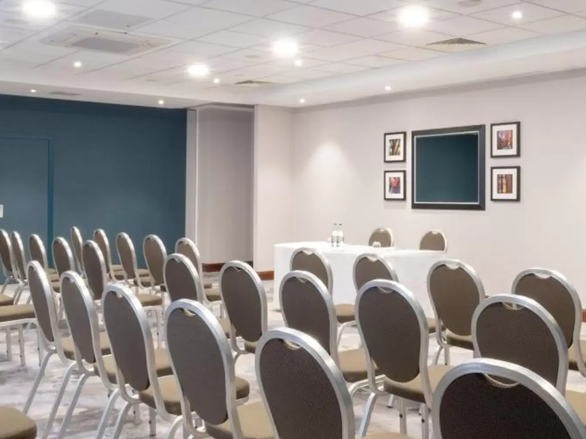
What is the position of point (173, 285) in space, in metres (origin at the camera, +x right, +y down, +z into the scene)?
(-0.75, 0.42, 4.92)

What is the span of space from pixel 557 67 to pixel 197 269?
4.41 meters

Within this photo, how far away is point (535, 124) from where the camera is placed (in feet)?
27.4

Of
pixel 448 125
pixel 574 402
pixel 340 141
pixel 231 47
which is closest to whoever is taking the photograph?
pixel 574 402

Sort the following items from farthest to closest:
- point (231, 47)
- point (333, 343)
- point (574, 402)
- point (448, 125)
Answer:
1. point (448, 125)
2. point (231, 47)
3. point (333, 343)
4. point (574, 402)

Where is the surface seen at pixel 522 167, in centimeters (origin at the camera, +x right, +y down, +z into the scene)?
(266, -60, 851)

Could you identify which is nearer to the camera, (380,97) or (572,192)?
(572,192)

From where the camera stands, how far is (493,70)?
26.2 feet

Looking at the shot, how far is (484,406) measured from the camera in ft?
5.43

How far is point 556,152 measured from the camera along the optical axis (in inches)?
321

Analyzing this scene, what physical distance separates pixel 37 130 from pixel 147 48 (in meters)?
4.46

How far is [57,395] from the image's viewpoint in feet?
14.2

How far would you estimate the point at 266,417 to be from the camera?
2.81m

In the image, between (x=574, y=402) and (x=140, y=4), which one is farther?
(x=140, y=4)

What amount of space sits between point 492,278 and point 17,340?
205 inches

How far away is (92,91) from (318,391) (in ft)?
29.6

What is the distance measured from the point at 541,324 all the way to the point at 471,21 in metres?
4.33

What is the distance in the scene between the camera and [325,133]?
37.7ft

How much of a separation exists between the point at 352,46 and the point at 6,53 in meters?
3.74

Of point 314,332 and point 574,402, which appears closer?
point 574,402

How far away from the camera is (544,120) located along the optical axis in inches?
325

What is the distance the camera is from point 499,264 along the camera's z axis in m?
8.78

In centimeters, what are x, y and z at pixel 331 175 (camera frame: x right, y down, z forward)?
(60, -67, 1136)
